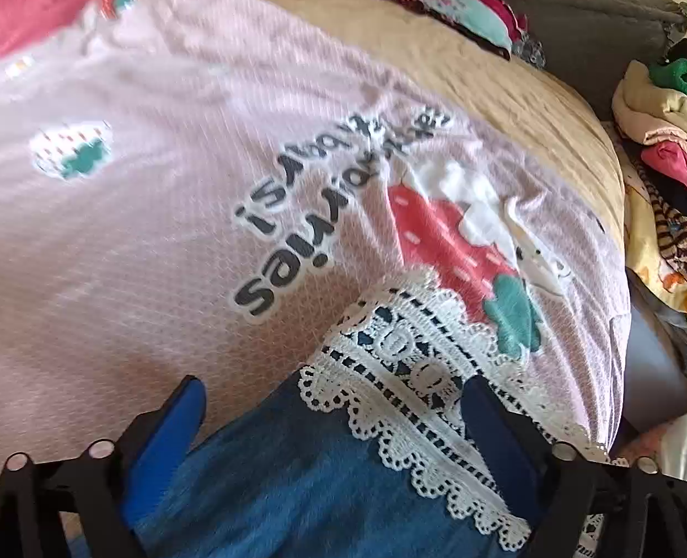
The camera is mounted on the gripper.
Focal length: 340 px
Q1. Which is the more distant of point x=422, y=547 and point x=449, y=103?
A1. point x=449, y=103

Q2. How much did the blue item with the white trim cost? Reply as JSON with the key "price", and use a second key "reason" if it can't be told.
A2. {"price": null, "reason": "The photo does not show what it cost."}

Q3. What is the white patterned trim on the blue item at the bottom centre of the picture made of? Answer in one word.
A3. Lace

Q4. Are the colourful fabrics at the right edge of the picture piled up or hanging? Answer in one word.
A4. Piled

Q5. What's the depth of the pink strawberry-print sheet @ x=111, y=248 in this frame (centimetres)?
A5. 13.8

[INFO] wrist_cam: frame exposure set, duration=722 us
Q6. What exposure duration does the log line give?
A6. 722 us

